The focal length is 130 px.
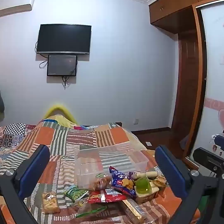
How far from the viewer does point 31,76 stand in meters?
1.437

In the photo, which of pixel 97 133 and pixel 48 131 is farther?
pixel 97 133

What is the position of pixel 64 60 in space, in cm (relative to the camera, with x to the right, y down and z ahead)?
(-60.7, -67.8, 148.0)

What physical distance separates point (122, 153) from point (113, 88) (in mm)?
1427

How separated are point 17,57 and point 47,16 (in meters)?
0.743

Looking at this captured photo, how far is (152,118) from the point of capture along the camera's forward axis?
232.4 cm

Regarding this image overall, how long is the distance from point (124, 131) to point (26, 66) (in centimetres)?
152.9

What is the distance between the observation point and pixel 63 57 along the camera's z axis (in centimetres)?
146.9

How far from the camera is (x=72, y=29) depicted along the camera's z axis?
140.0cm

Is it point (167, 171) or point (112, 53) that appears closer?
point (167, 171)

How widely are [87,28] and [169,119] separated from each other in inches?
89.63

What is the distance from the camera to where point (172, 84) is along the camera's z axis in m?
2.311

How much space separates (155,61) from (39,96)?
6.460 feet

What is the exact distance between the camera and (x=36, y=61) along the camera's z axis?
55.64 inches

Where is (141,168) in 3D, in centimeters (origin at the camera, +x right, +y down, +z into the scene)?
(10.7, 20.3, 41.7)

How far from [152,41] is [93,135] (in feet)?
6.454

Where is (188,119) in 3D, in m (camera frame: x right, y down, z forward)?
(1.374, 0.145, 1.990)

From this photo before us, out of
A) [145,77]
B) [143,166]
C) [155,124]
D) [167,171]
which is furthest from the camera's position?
[155,124]

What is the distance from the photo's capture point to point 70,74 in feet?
5.098

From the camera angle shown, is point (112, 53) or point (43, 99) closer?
point (43, 99)

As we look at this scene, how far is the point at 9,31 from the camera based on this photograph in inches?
43.70

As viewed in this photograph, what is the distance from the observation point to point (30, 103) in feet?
4.980

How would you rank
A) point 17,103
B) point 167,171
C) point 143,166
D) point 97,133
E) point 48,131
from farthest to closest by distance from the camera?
point 17,103 → point 97,133 → point 48,131 → point 143,166 → point 167,171
